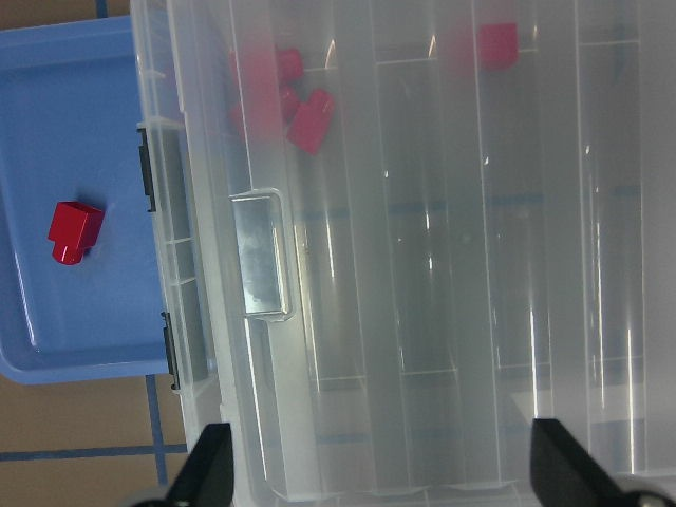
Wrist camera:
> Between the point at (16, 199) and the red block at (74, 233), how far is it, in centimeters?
About 8.1 cm
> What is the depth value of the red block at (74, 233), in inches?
About 18.2 in
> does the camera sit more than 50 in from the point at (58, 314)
No
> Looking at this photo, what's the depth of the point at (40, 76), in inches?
About 18.3 in
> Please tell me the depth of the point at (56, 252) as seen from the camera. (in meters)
About 0.469 m
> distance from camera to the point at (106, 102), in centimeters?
About 46.9 cm
